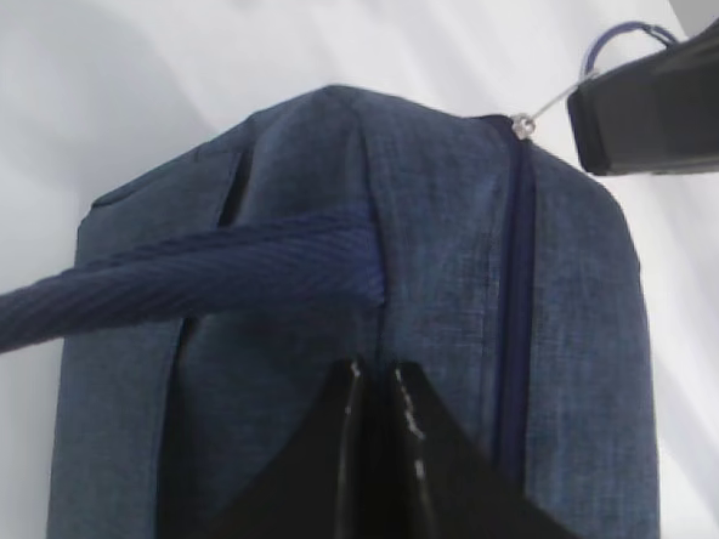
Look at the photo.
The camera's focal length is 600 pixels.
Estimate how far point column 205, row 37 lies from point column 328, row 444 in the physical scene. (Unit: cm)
31.0 centimetres

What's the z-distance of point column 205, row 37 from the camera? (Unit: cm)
34.4 centimetres

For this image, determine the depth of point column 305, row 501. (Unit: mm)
78 millimetres

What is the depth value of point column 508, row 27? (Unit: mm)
476 millimetres

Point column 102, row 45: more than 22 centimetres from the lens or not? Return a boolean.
True

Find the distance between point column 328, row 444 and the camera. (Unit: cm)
9.3 centimetres

